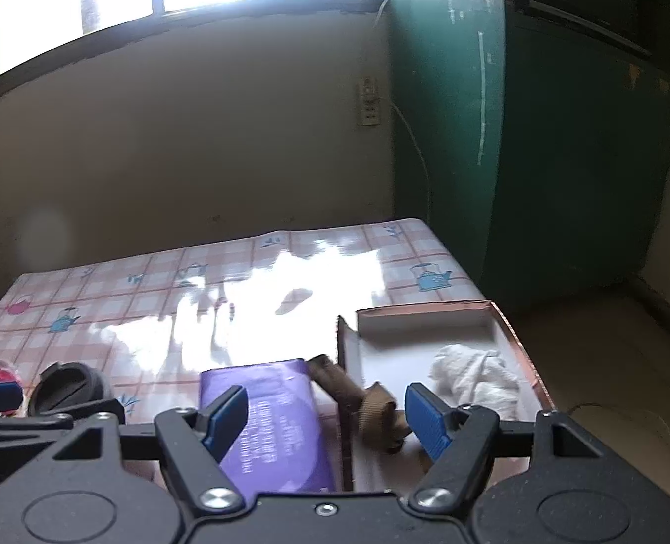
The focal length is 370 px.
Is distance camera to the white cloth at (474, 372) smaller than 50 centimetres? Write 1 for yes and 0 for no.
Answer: 1
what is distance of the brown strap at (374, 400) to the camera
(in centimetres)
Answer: It's roughly 29.7 centimetres from the lens.
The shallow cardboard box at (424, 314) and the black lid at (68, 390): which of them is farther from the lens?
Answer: The shallow cardboard box sits farther back.
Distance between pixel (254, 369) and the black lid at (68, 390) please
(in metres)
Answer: That's roughly 0.161 metres.
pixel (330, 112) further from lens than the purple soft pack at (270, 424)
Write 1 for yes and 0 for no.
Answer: 1
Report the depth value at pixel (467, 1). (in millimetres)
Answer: I'd say 590 millimetres.
